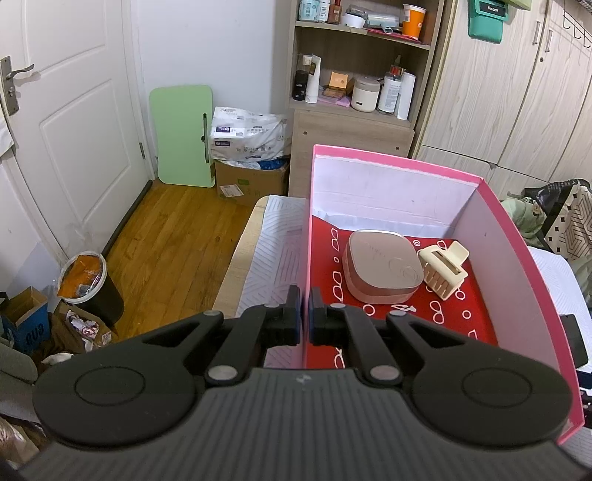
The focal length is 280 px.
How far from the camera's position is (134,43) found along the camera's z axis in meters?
1.01

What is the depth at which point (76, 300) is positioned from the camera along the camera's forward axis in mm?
696

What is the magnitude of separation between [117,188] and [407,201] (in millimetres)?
1429

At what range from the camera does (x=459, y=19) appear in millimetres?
597

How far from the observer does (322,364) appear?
0.19 meters

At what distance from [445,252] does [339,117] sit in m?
0.81

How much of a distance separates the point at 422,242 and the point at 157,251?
1.21m

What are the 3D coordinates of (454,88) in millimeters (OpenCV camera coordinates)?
(536, -488, 780)

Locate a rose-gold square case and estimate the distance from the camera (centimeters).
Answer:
(383, 270), 25.6 centimeters

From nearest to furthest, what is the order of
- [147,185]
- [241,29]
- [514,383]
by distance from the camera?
[514,383], [241,29], [147,185]

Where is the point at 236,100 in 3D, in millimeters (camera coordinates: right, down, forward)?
(-329, -646, 1280)

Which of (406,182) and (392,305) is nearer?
(392,305)

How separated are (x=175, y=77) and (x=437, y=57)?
1.23 m

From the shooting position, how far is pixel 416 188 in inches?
11.84

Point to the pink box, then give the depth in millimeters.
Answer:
(518,259), 210 millimeters

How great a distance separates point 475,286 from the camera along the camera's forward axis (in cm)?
26.9

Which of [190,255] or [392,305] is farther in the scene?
[190,255]

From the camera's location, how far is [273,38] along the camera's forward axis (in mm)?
1039

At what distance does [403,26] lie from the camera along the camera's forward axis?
2.558 feet
